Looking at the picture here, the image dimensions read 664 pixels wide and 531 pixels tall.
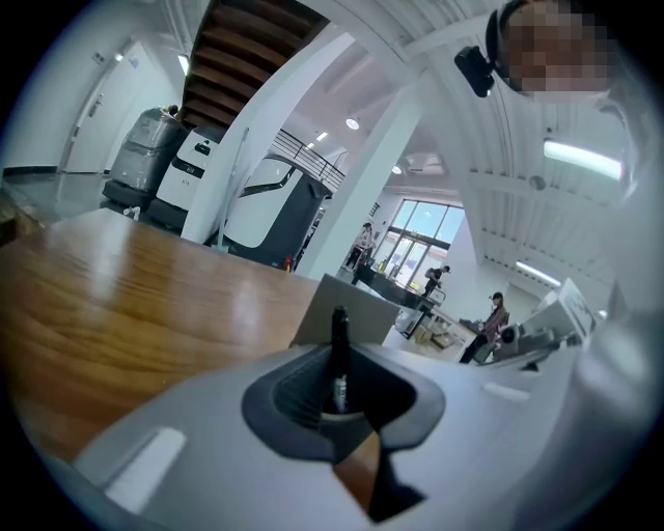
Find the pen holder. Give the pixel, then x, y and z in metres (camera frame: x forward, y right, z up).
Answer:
(365,308), at (0.135, 0.028, -0.039)

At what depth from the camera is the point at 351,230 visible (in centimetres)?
107.2

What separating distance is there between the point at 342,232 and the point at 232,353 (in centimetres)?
96.0

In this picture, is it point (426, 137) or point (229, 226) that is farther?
point (426, 137)

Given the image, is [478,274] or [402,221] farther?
[402,221]

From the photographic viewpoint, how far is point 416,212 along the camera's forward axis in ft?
20.86

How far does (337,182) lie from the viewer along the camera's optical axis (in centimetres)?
631.0

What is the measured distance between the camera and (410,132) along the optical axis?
0.99 meters

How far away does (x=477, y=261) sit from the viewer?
163.54 inches

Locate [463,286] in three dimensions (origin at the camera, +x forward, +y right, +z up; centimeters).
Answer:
(427.6, 422.9, -71.1)

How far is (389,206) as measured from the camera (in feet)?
23.31

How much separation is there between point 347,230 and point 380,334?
96.9 centimetres

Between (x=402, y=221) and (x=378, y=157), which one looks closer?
(x=378, y=157)

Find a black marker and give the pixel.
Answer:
[338,344]

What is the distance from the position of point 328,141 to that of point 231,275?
7.19m

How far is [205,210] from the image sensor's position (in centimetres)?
82.0

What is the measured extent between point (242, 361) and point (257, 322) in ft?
0.30

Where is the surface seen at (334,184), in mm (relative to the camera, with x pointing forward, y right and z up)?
(6311, 7, 3510)

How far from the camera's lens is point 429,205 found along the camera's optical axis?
6036mm
